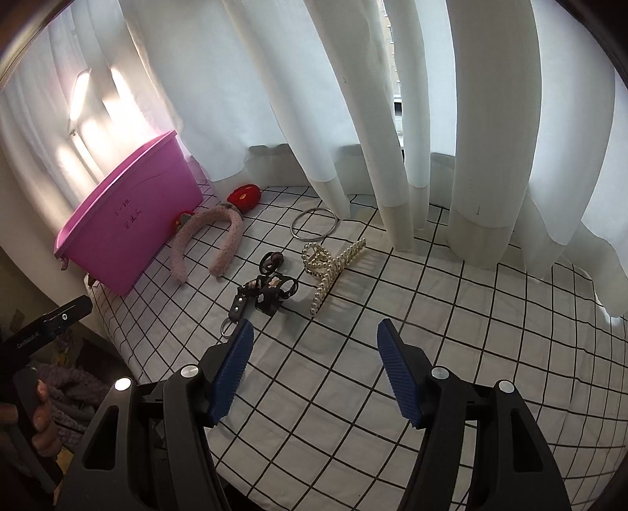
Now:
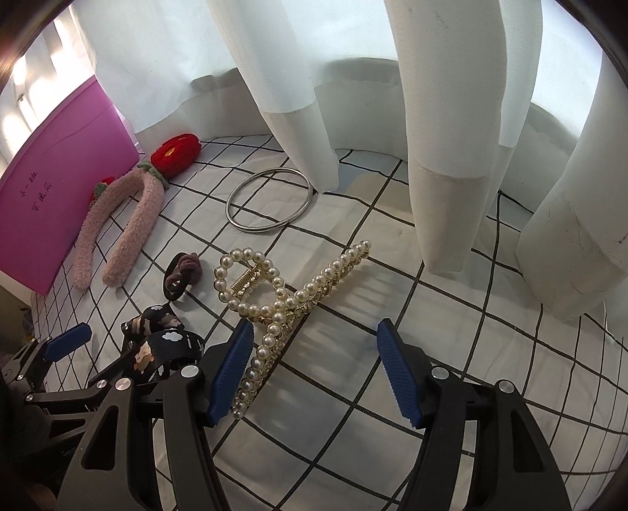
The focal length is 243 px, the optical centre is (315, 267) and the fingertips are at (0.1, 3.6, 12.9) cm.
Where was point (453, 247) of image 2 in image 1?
[403, 238]
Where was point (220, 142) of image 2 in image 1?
[272, 190]
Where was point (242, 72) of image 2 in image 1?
[292, 149]
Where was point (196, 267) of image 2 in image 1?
[281, 257]
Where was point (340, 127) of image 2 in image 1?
[349, 182]
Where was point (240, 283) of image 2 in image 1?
[311, 258]
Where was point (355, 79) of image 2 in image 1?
[355, 155]
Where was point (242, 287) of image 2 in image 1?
[312, 260]
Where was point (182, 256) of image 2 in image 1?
[272, 253]
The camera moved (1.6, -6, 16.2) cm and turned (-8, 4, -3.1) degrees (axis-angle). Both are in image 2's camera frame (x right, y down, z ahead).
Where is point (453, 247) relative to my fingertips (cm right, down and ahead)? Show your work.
Same point in image 1: (403, 238)
Lens distortion: too large to triangulate
Depth ~ 11.1 cm
Right of the camera ~ 7.2 cm
Down from the camera ~ -1.0 cm
From the fingertips = (right, down, depth) - fingertips = (7.2, -1.0, 11.1) - (0.1, 3.6, 12.9) = (7.1, -4.6, -1.8) cm
Between the fingers? no
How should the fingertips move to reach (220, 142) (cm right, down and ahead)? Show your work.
Same point in image 1: (272, 190)
Lens distortion: too large to triangulate
Depth ~ 25.6 cm
Right of the camera ~ -11.7 cm
Down from the camera ~ -15.6 cm
From the fingertips = (right, down, depth) - fingertips = (-11.7, -15.6, 25.6) - (0.1, 3.6, 12.9) = (-11.8, -19.2, 12.7) cm
Between the fingers? no
